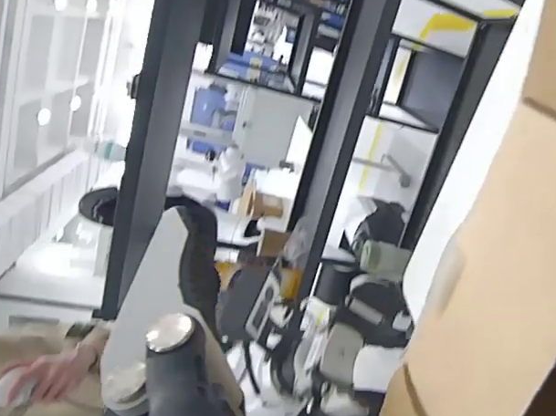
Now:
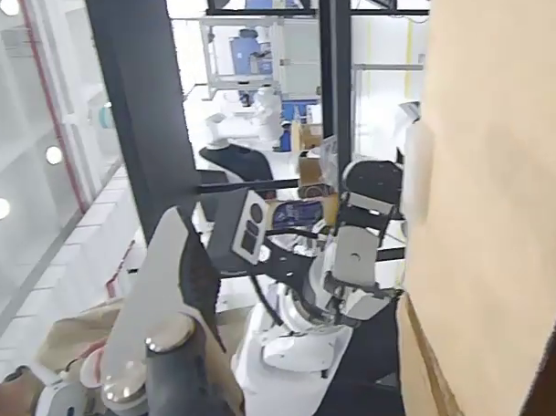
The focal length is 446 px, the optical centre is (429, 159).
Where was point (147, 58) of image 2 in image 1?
[167, 106]
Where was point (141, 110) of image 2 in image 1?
[148, 151]
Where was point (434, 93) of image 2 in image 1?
[470, 220]
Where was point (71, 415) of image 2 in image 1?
out of view
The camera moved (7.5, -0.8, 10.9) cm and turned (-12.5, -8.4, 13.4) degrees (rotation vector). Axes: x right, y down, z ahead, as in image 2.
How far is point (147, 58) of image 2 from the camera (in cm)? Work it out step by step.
In image 1: (167, 106)
Lens distortion: small
Corrected for the turn = (167, 106) rotated by (12.5, 8.4, -13.4) degrees = (225, 66)
Disparity in x = 225 − 147 = 78 px
Pixels from centre = 225 − 429 = -204 px
Depth = (focal length × move right − pixels from centre × move ahead) ÷ disparity = (446 × 7.5 − (-204) × 10.9) ÷ 78 = (3345 − (-2223.6)) ÷ 78 = 5568.6 ÷ 78 = 71.4 cm
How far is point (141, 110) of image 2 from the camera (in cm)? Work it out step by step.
In image 1: (148, 151)
Lens distortion: small
Corrected for the turn = (148, 151) rotated by (12.5, 8.4, -13.4) degrees = (224, 112)
Disparity in x = 224 − 141 = 83 px
Pixels from centre = 224 − 429 = -205 px
Depth = (focal length × move right − pixels from centre × move ahead) ÷ disparity = (446 × 7.5 − (-205) × 10.9) ÷ 83 = (3345 − (-2234.5)) ÷ 83 = 5579.5 ÷ 83 = 67.2 cm
